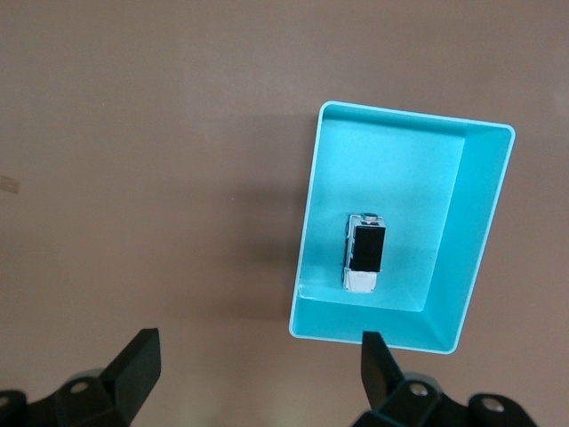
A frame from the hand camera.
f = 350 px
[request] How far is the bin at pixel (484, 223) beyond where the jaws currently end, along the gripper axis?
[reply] roughly 282 mm
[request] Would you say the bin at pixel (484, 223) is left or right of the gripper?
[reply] right
